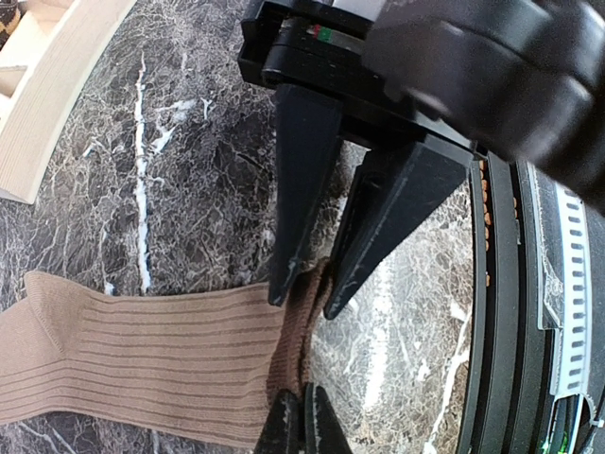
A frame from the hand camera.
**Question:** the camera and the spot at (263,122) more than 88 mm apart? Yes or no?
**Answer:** yes

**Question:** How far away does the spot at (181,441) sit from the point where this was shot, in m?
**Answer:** 0.147

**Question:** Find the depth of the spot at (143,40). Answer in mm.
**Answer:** 208

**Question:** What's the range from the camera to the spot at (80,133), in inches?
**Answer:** 7.3

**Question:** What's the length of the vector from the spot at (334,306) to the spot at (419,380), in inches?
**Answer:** 3.6

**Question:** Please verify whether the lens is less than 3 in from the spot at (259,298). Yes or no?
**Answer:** no

